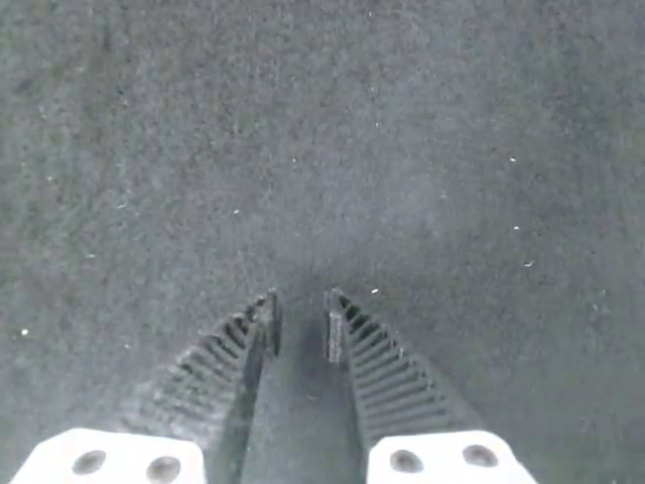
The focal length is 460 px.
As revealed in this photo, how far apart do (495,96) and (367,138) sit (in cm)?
4.4

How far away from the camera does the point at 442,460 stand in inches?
2.88

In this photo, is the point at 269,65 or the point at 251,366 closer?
the point at 251,366

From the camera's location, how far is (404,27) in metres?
0.148

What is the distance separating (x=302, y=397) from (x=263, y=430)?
0.015 meters

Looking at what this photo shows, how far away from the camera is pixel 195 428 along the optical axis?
3.17 inches

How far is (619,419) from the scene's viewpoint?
0.459 feet

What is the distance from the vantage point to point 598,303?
14.3cm

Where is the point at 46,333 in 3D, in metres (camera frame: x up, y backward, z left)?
(-0.028, -0.135, 0.080)

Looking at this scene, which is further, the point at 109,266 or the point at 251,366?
the point at 109,266

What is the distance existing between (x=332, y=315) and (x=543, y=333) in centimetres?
7.2

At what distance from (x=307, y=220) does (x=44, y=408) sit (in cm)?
9.5

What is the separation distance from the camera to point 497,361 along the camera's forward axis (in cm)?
14.0

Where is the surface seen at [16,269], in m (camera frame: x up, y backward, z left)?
(-0.010, -0.136, 0.089)

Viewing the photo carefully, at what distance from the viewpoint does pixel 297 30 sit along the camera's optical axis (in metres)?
0.146

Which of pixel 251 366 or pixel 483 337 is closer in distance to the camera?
pixel 251 366

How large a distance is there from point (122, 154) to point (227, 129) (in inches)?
1.28

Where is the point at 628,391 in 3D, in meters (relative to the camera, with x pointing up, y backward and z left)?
(-0.048, -0.141, -0.096)

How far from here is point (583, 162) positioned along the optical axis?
5.77 inches

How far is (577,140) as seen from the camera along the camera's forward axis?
5.79 inches
